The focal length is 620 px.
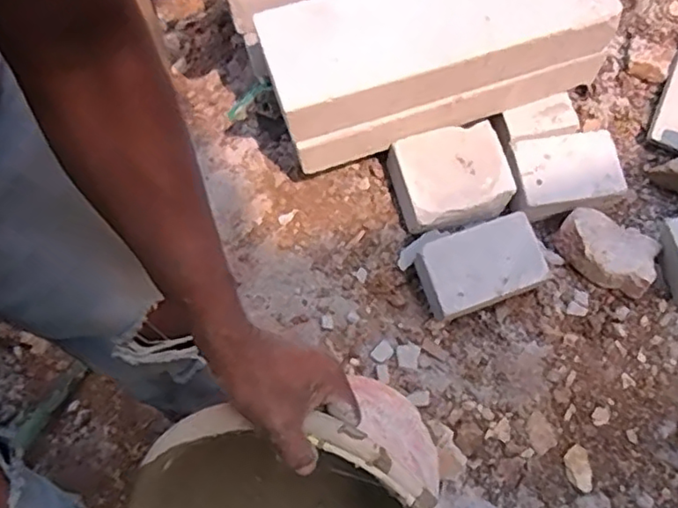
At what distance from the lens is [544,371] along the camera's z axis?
3.531ft

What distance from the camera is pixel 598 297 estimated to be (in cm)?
113.5

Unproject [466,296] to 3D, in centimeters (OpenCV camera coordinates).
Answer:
(22.2, 7.3, 106.0)

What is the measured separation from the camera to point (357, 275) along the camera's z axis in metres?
1.219

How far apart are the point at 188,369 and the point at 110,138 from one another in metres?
0.363

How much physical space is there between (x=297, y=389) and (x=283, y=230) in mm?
855

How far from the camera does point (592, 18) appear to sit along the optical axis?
1056mm

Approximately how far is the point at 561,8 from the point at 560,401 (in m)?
0.687

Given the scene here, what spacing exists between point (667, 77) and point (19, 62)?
50.07 inches

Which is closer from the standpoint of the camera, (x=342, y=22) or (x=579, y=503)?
(x=579, y=503)

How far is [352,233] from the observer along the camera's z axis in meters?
1.261

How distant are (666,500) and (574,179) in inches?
23.20

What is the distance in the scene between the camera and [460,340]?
1.139m

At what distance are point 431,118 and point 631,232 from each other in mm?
448

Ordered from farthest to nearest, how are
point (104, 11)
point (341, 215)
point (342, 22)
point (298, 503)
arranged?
point (341, 215) → point (342, 22) → point (298, 503) → point (104, 11)

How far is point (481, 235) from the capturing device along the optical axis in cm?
109.2

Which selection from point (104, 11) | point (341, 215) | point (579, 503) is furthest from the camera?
point (341, 215)

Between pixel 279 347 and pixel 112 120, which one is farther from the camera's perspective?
pixel 279 347

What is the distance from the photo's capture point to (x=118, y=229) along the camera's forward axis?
1.450 ft

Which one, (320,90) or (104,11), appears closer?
(104,11)

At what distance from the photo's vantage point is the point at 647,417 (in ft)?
3.382

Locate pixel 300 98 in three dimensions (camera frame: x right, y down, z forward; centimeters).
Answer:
(-6.0, -25.8, 104.0)

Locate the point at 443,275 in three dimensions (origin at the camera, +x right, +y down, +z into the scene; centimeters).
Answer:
(18.4, 3.7, 107.0)
